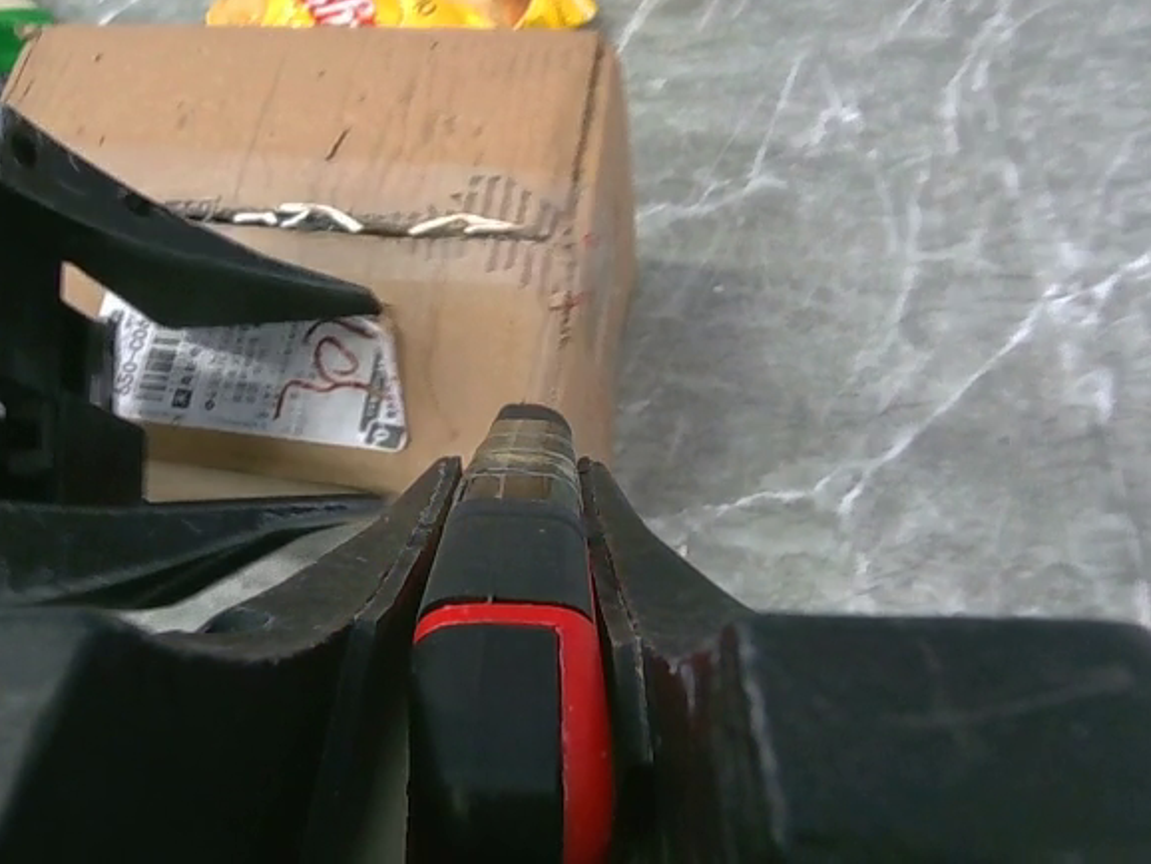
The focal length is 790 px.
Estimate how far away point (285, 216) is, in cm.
28.8
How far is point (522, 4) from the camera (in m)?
0.509
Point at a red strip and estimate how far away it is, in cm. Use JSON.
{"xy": [586, 725], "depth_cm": 7.2}
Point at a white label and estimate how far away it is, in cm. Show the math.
Location: (289, 381)
Edge pixels: (248, 433), (258, 326)
Size in pixels = sqrt((258 - 248)^2 + (433 - 326)^2) = 107 px
Real size: about 3.9 cm
Depth = focal length * real size / size in pixels = 790 * 3.9 / 107 = 28.8 cm
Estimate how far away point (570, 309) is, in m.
0.267
